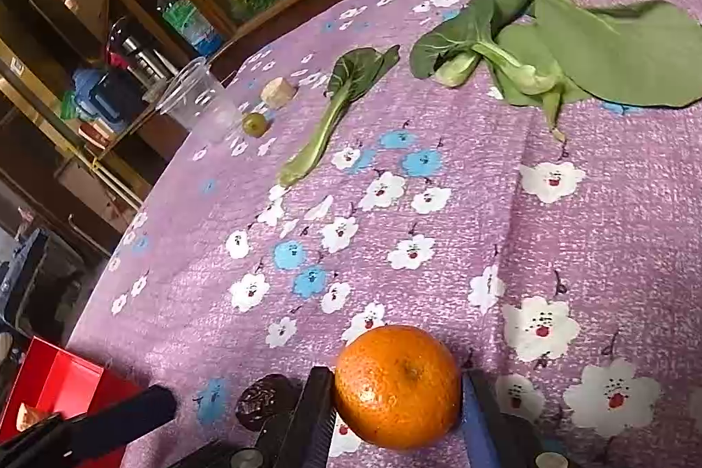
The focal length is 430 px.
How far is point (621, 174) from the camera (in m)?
0.146
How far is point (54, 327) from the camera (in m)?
2.925
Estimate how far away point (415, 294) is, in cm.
16.6
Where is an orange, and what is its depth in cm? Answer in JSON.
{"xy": [398, 388], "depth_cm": 10.7}
